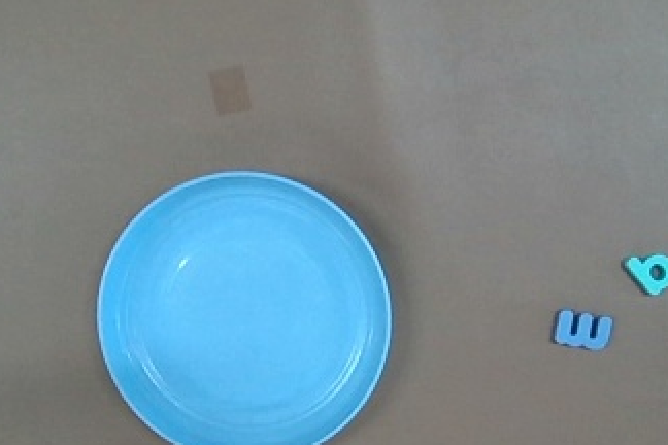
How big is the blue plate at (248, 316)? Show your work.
True size ≈ 19.9 cm
Opposite edges: (139, 212), (349, 422)
Size in the image = √((349 - 139)² + (422 - 212)²) = 297 px
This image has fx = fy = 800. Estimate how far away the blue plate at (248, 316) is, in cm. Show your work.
Distance from the camera = focal length × true size / size in the image = 800 × 19.9 / 297 = 53.6 cm
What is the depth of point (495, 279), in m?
0.552
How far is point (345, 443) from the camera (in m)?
0.573
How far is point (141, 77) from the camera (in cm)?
53.8
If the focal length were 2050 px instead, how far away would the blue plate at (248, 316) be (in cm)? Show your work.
Distance from the camera = focal length × true size / size in the image = 2050 × 19.9 / 297 = 137.4 cm
